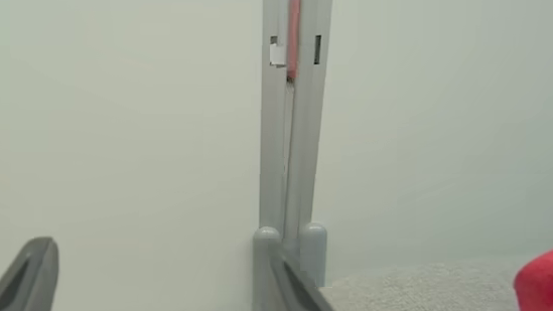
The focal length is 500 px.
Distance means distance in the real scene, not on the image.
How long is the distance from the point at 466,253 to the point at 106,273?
53.7 centimetres

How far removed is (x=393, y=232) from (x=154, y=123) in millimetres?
384

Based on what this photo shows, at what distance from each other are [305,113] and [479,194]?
0.285 m

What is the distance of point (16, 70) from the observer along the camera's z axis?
57.1 cm

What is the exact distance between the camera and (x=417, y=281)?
42.3 cm

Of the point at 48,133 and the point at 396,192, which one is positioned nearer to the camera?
the point at 48,133

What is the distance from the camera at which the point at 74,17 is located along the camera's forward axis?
0.573 meters

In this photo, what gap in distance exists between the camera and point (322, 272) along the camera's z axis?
0.757 metres

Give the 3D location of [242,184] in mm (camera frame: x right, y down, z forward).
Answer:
(-47, 41, 700)

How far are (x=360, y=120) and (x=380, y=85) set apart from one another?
49 millimetres

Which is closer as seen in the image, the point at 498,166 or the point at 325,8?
the point at 325,8

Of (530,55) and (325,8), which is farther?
(530,55)

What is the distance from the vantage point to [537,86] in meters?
0.751

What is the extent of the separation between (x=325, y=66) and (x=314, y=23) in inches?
2.16

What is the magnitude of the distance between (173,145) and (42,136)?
17.5 cm

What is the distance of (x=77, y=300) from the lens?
69.1cm

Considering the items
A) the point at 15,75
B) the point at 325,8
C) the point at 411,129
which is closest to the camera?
the point at 15,75

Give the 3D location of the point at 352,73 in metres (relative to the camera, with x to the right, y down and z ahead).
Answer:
(0.090, -0.101, 0.686)

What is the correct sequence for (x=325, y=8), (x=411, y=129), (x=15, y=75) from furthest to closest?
(x=411, y=129) → (x=325, y=8) → (x=15, y=75)

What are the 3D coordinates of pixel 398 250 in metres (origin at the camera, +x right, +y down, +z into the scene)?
(0.175, 0.142, 0.791)

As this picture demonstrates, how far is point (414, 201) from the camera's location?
0.769 meters

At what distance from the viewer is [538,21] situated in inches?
28.38

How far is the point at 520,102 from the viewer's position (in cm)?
75.3
